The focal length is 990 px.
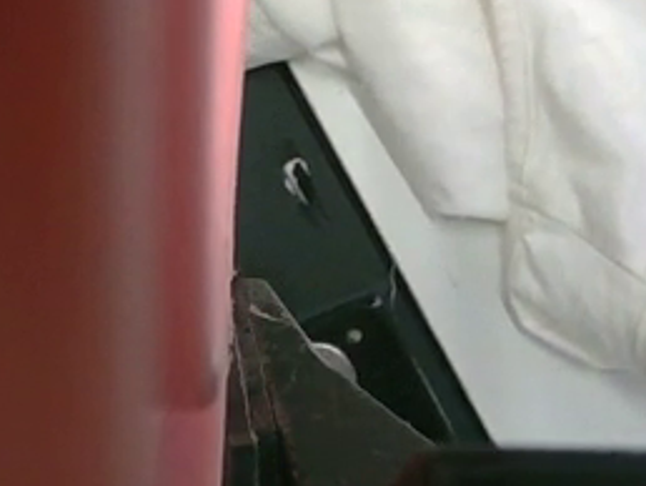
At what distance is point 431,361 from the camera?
395 millimetres

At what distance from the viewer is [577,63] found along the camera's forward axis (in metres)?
0.340

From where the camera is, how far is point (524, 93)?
0.347m

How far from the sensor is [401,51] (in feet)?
1.144

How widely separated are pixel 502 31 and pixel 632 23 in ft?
0.139

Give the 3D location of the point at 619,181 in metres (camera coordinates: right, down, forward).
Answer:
(0.099, -0.021, 0.346)

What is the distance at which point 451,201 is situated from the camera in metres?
0.372

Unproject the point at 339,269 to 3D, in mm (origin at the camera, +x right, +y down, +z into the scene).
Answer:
(5, 10, 395)

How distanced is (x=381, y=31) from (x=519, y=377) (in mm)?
143

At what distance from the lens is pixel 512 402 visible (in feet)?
1.296

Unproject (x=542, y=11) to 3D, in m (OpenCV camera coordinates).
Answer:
(0.073, -0.078, 0.335)

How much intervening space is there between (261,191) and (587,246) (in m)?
0.123

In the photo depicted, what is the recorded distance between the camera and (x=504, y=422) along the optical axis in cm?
39.6

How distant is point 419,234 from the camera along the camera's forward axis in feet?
1.281

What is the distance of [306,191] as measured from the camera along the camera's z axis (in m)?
0.392
